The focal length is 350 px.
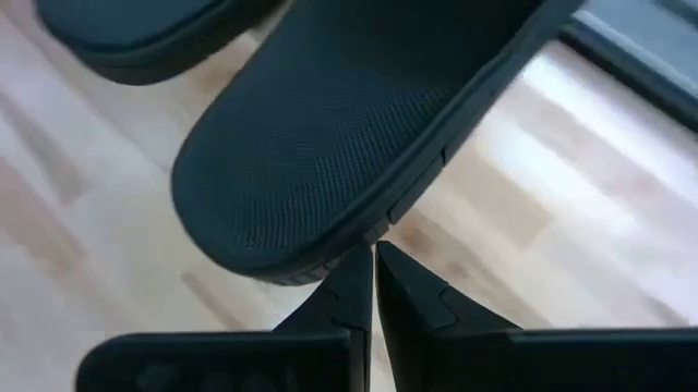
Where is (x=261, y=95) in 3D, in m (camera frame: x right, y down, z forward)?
(-0.032, -0.037, 0.133)

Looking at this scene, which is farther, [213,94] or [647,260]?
[213,94]

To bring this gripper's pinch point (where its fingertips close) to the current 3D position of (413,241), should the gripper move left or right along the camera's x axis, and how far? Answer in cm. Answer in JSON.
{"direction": "right", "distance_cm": 4.8}

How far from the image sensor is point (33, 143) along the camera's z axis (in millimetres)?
354

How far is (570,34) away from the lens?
33.5cm

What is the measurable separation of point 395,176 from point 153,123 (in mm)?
321

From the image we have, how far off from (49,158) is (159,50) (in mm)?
285

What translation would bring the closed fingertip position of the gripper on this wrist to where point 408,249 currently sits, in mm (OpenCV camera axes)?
(43, 30, 203)

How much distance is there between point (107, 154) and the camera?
347mm

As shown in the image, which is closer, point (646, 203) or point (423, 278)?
point (423, 278)

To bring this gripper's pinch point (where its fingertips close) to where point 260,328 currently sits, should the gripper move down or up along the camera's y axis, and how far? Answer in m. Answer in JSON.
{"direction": "down", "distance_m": 0.096}

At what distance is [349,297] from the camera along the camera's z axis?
0.231 ft

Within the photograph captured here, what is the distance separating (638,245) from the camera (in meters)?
0.299

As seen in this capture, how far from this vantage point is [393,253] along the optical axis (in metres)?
0.094

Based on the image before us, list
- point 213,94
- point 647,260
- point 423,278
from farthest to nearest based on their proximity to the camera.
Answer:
point 213,94 > point 647,260 > point 423,278

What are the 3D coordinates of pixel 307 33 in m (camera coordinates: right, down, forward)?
(-0.016, -0.063, 0.139)

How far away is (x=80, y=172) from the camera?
0.344 meters

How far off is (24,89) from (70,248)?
7.17 inches

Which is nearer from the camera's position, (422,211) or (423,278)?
(423,278)

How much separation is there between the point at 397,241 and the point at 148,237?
0.747ft

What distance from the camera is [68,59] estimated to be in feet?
1.221

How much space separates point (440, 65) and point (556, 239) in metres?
0.248

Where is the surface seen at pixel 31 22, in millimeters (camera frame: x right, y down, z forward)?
(-344, -188, 385)

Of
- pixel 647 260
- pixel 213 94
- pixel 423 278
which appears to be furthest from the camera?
pixel 213 94

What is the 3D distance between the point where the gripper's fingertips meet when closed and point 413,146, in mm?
38

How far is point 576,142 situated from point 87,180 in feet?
1.530

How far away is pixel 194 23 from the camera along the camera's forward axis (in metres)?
0.161
